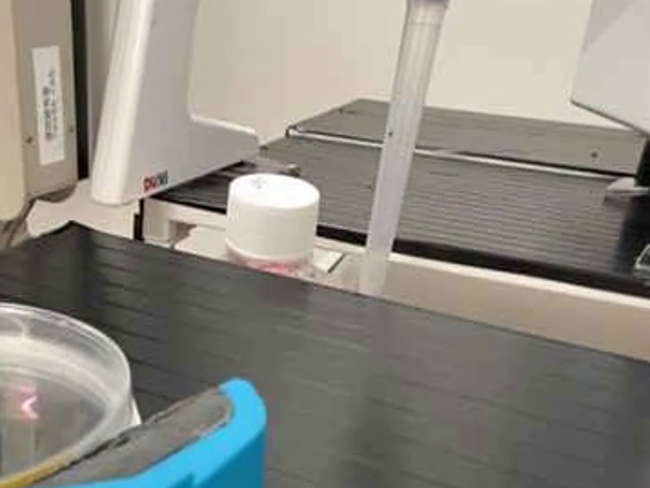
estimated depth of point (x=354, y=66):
114.3 cm
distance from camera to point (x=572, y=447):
22.3 cm
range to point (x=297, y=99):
118.8 cm
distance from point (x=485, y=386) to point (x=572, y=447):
3.7 cm
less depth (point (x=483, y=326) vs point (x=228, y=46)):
Point (x=483, y=326)
